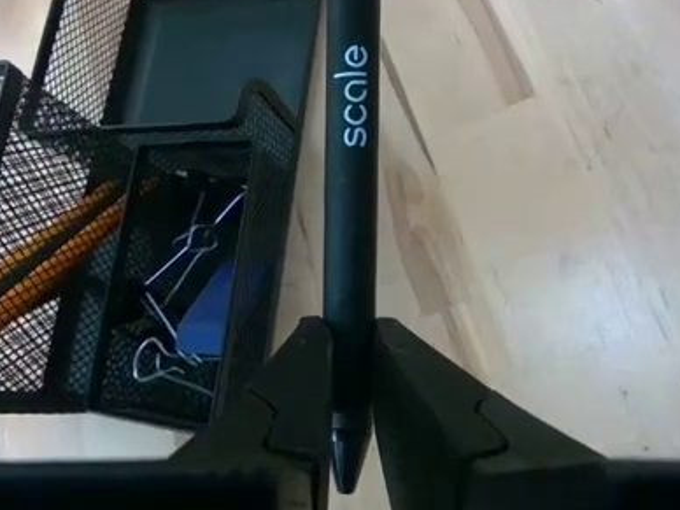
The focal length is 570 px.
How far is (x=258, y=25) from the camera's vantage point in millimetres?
272

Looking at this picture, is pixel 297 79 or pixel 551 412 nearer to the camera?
pixel 551 412

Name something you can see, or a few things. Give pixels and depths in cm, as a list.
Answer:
- organizer (93, 221): 22.3 cm

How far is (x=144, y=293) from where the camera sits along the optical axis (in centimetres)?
22.7

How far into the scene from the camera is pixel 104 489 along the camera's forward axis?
34 mm

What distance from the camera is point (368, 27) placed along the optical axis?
105 mm

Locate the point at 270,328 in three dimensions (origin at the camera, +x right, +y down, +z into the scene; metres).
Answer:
(-0.028, 0.029, 0.225)

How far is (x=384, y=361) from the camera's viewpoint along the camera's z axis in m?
0.09

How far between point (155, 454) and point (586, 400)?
16.8cm

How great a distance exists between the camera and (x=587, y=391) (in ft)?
0.63

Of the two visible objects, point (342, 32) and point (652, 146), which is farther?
point (652, 146)

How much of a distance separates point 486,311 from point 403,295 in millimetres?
31

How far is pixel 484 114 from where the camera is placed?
0.746 feet

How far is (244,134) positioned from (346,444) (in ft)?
0.44

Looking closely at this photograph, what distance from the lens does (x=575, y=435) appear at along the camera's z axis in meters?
0.19

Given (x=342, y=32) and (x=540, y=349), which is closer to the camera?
(x=342, y=32)

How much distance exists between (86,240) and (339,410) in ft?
0.51

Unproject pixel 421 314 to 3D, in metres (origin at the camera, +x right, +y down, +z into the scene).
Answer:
(0.030, 0.022, 0.215)
